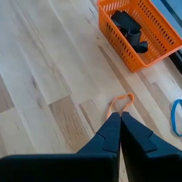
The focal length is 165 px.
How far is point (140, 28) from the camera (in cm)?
34.9
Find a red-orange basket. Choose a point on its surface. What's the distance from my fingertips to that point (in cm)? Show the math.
Where the fingertips would meet: pixel (122, 118), depth ≈ 10.9 cm
Red-orange basket: pixel (129, 25), depth ≈ 32.3 cm
Forward = object depth - fingertip depth = 32.3 - 10.9 = 21.4 cm
Right of the fingertips ≈ 3.5 cm
Down from the fingertips ≈ -14.7 cm
Total distance = √(forward² + right² + down²) = √(21.4² + 3.5² + (-14.7)²) = 26.2 cm
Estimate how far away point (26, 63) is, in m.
0.28
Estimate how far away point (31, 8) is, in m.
0.32
